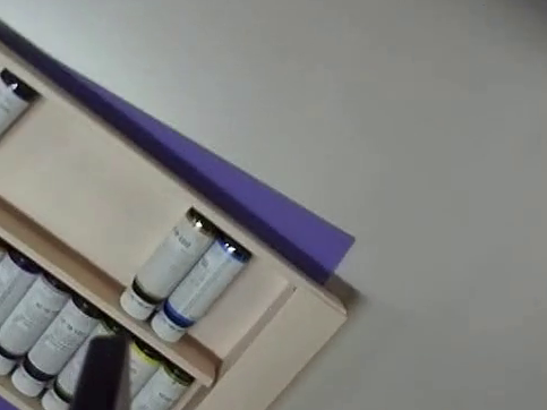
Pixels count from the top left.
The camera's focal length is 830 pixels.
Looking at this photo, what's the depth of point 424,108? 51.5 centimetres
what is distance of point 188,126 to the camera 51.2 centimetres
How far does point 360,228 sit from point 341,236? 1.3 centimetres
How far does point 424,108 sit from point 516,63? 5.8 centimetres
Find the distance between point 360,228 and the camera. 53.3 centimetres
How far is point 302,165 located from point 498,23? 13.8 centimetres
Along the viewing direction, how far away is point 341,236? 53.2 centimetres
Can you tell how far point 498,23 is from the camera? 50.4 centimetres
